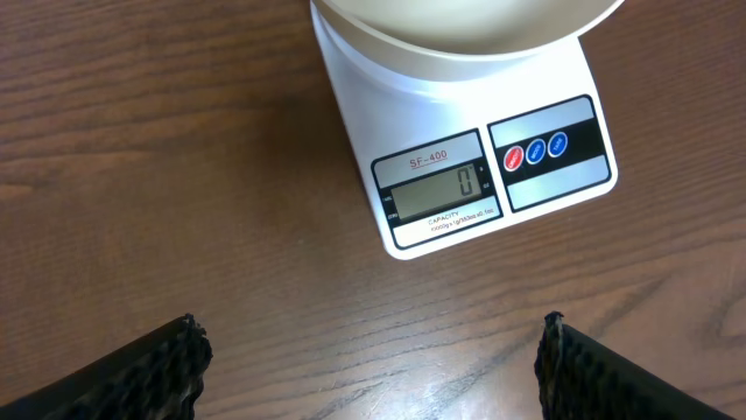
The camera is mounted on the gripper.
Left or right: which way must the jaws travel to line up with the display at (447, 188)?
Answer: right
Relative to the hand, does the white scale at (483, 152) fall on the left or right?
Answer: right
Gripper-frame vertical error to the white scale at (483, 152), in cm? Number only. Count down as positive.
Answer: -0.5
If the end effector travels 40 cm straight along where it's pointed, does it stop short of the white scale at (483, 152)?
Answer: no
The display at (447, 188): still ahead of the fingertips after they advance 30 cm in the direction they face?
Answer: no
